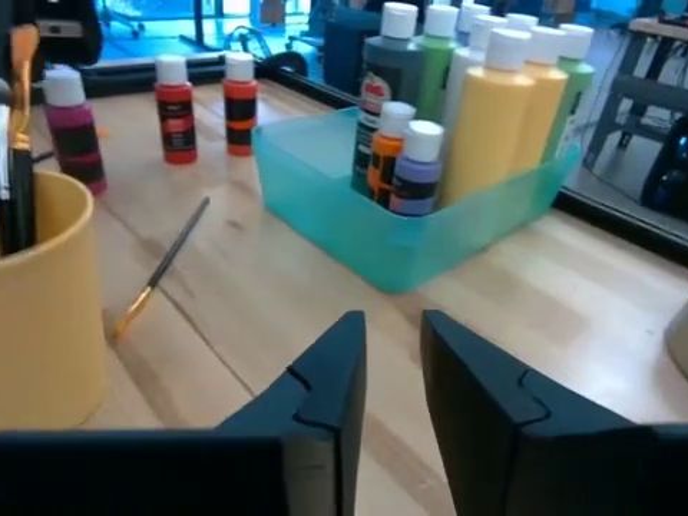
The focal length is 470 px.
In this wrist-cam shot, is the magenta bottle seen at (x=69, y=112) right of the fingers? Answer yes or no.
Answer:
no
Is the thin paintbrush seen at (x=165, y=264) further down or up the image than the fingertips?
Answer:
In the image, the thin paintbrush seen at (x=165, y=264) appears further up.
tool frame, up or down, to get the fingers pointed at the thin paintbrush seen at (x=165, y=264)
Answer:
In the gripper's own frame, the vertical direction toward the thin paintbrush seen at (x=165, y=264) is down.
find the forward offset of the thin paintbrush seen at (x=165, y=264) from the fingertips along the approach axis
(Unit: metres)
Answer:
Along the gripper's pointing direction, the thin paintbrush seen at (x=165, y=264) lies ahead of the fingertips by 0.211 m.
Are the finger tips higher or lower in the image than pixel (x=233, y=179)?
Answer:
The finger tips are lower in the image.
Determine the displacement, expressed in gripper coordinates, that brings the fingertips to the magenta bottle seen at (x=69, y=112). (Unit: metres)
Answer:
Using the gripper's own axes, the move from the fingertips to the magenta bottle seen at (x=69, y=112) is 0.236 m left, 0.032 m up and 0.277 m forward.
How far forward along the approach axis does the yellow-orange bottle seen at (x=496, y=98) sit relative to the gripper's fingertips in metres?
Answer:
Along the gripper's pointing direction, the yellow-orange bottle seen at (x=496, y=98) lies ahead of the fingertips by 0.240 m.
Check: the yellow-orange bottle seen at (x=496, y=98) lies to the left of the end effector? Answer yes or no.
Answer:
no
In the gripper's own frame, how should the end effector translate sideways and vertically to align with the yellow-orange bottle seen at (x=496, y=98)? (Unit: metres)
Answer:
To line the gripper up with the yellow-orange bottle seen at (x=496, y=98) in its own frame, it should move 0.084 m right and 0.043 m up.
